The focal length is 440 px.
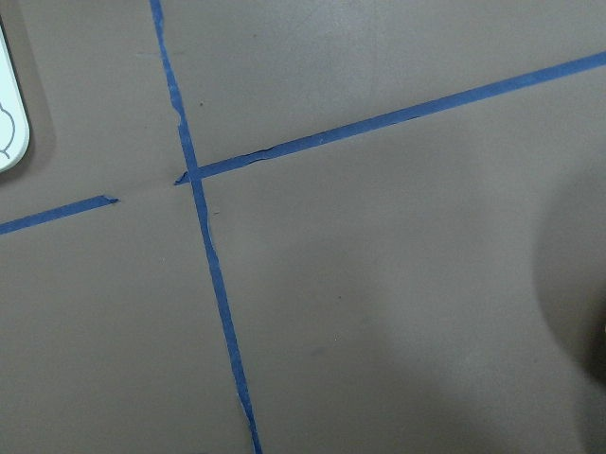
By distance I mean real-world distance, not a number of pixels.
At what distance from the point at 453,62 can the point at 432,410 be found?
11.00 inches

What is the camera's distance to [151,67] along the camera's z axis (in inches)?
15.24

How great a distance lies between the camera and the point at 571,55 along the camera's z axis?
0.338m

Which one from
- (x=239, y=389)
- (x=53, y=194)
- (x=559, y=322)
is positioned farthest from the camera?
(x=53, y=194)

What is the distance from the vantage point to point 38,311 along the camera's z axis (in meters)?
0.400

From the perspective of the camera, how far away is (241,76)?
37.6 centimetres

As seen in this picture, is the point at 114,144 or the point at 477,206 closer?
the point at 477,206

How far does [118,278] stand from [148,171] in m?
0.099

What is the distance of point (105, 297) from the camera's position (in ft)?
1.282

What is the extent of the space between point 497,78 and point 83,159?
0.360 metres

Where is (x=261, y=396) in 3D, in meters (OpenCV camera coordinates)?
(-0.036, 0.144, 0.369)

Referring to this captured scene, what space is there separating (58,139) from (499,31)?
0.390 meters

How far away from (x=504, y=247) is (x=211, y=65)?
0.286 metres

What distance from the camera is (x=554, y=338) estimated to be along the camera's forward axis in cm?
33.7

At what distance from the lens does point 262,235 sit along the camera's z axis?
37.1 cm

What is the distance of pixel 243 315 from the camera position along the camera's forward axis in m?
0.372

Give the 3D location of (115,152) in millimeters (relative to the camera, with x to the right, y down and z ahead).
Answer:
(-169, -65, 391)

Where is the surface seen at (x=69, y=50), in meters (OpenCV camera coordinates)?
(-0.214, -0.160, 0.399)

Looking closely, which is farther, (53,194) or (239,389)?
(53,194)

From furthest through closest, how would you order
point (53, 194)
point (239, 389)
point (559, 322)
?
1. point (53, 194)
2. point (239, 389)
3. point (559, 322)

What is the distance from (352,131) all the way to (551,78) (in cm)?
15.8

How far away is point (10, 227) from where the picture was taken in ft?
1.330
